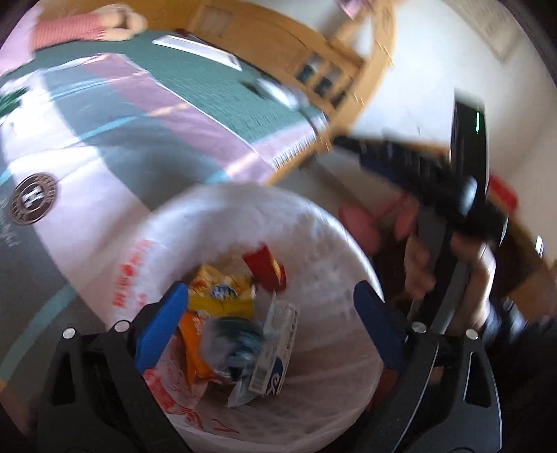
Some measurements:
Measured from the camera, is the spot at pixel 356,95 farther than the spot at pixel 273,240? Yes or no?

Yes.

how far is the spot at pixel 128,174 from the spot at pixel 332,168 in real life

~140 cm.

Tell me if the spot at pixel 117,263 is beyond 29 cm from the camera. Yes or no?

No.

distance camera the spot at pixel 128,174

~23 cm.

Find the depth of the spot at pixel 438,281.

~13 cm.

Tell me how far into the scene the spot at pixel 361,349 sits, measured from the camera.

~21 cm.

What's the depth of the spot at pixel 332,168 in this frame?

~144 cm.

